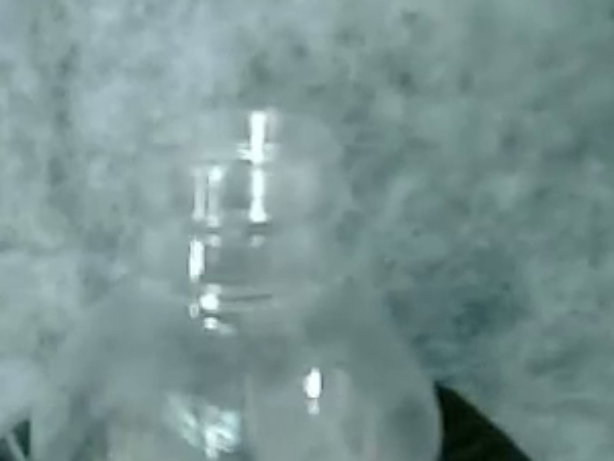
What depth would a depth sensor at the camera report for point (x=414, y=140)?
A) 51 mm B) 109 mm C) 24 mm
B
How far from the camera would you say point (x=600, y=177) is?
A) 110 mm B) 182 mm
A
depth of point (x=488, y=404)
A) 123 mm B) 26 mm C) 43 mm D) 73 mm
A
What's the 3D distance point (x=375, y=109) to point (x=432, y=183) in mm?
11 mm.
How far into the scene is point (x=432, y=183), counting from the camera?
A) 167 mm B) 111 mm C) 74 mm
B
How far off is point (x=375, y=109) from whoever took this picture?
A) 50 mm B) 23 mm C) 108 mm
C
